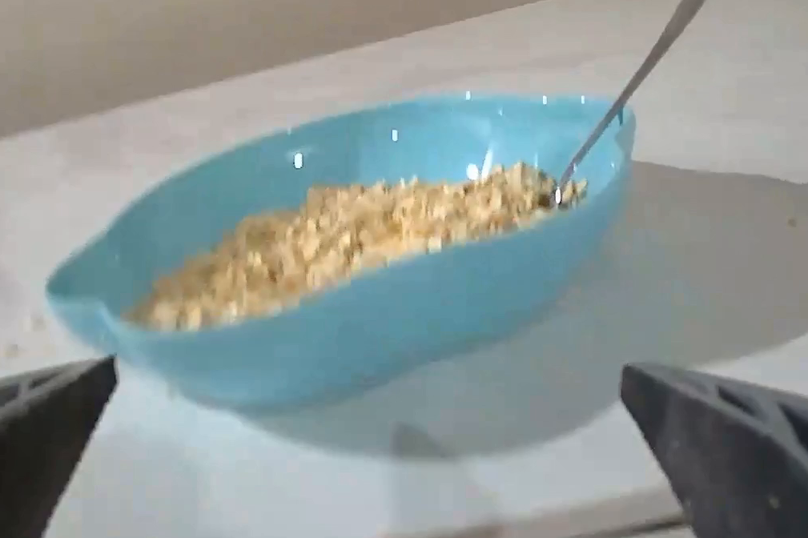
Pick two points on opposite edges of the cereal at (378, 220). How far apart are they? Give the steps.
True span ≈ 18.5 cm
Edge pixels: (138, 304), (531, 167)
Apparent span = √((531 - 138)² + (304 - 167)²) = 416 px
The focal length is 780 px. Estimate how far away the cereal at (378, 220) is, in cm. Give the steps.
Distance = focal length · true span / apparent span = 780 · 18.5 / 416 = 34.7 cm
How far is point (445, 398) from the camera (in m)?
0.25
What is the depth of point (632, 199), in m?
0.34
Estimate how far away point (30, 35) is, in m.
1.10
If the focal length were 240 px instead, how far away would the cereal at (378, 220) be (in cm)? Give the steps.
Distance = focal length · true span / apparent span = 240 · 18.5 / 416 = 10.7 cm
